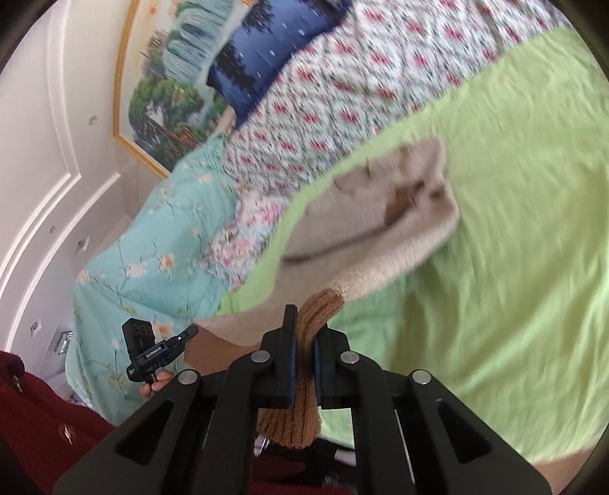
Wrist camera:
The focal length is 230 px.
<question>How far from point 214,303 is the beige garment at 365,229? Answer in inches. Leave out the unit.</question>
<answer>26.3</answer>
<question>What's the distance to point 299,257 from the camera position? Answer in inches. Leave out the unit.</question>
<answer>22.3</answer>
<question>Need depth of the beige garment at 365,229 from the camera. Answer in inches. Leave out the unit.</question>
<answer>16.3</answer>
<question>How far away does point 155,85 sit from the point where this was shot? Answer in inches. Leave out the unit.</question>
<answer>36.8</answer>
